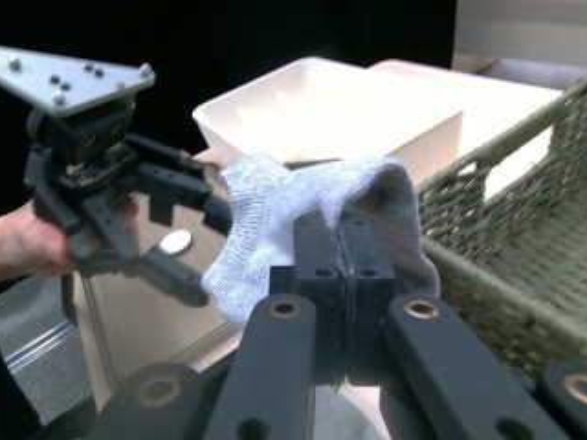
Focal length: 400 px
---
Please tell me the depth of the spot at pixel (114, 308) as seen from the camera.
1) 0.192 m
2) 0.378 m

2

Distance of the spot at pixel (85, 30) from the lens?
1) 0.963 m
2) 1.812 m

1

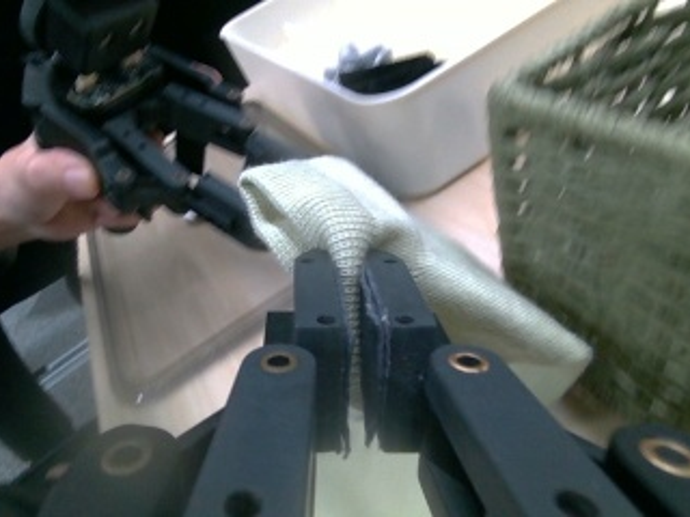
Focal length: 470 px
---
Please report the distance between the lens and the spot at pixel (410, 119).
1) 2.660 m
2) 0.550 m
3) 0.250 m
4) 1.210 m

3

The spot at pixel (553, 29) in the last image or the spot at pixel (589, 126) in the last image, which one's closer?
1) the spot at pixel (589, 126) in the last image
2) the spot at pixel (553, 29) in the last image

1

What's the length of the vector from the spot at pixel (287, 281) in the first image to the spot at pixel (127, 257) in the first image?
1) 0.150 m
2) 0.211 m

1

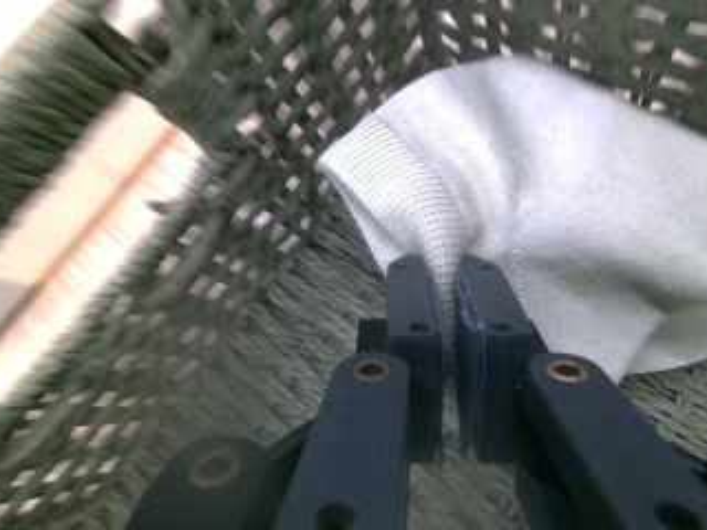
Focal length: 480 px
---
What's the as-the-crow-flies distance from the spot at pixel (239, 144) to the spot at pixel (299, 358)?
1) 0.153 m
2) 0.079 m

2

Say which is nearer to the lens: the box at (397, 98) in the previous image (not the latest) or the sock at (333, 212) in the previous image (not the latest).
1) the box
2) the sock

2

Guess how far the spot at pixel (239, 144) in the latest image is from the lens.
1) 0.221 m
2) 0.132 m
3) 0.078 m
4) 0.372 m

2

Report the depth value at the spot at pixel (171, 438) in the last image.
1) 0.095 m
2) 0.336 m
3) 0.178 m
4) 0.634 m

3

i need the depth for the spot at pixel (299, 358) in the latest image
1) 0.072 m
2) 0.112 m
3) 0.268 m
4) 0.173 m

4

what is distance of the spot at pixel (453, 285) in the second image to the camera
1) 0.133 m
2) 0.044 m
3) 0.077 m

1

